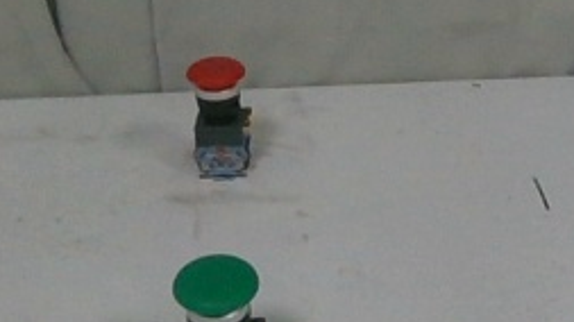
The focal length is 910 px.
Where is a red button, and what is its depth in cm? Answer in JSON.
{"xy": [214, 75], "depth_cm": 57.7}
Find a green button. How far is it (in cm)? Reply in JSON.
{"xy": [214, 286], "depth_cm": 39.4}
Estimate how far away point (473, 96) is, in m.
0.693
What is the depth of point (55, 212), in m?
0.580
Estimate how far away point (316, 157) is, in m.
0.626
